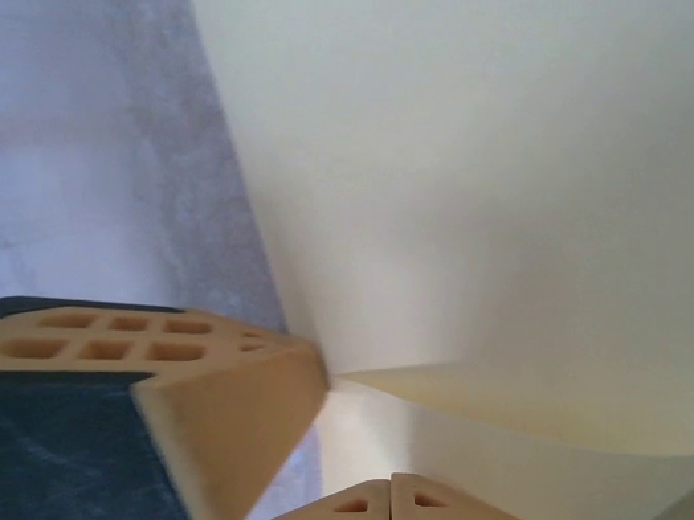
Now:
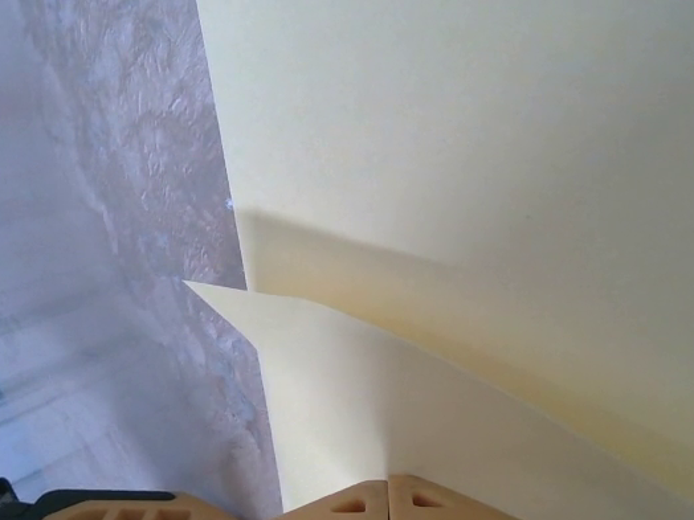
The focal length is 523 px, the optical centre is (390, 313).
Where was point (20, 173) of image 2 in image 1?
[98, 218]
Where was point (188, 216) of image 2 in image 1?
[264, 285]
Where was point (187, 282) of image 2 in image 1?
hidden
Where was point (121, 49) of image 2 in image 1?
[220, 144]
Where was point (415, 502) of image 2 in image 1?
on the gripper
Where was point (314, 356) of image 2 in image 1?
[370, 419]
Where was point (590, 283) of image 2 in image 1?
[615, 400]
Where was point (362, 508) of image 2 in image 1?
on the gripper
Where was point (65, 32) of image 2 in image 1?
[169, 119]
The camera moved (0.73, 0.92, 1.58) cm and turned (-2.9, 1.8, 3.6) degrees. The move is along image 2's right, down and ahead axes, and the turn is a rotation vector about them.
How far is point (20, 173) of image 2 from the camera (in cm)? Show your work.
Match in image 1: (98, 218)
Lens distortion: small
With the camera's turn undone = (98, 218) rotated by (2.9, -1.8, -3.6) degrees = (67, 208)
Shift in x = 67 - 20 = 47 px
Pixels from centre = 67 - 390 = -323 px
Depth = (focal length * move right - pixels from centre * move ahead) / shift = (523 * 0.73 - (-323) * 1.58) / 47 = (381.79 - (-510.34)) / 47 = 892.13 / 47 = 19.0 cm
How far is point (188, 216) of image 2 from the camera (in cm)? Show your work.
Match in image 1: (264, 285)
Lens distortion: small
With the camera's turn undone = (264, 285) rotated by (2.9, -1.8, -3.6) degrees = (244, 267)
Shift in x = 244 - 188 = 56 px
Pixels from centre = 244 - 390 = -146 px
Depth = (focal length * move right - pixels from centre * move ahead) / shift = (523 * 0.73 - (-146) * 1.58) / 56 = (381.79 - (-230.68)) / 56 = 612.47 / 56 = 10.9 cm
